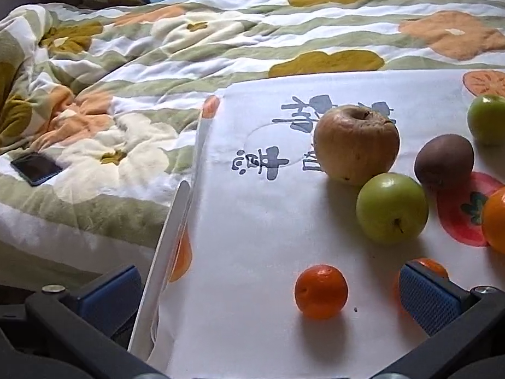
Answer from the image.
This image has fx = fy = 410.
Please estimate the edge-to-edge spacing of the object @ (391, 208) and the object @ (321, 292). 41 mm
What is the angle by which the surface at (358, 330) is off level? 0°
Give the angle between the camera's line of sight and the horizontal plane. 44°
